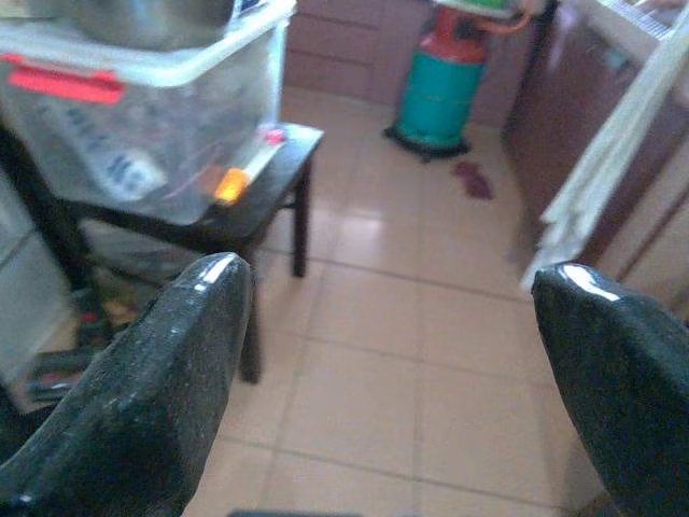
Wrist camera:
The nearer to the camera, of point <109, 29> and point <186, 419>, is point <186, 419>.
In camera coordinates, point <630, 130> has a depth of 91.5 centimeters.
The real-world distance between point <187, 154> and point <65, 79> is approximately 15.6 centimeters.
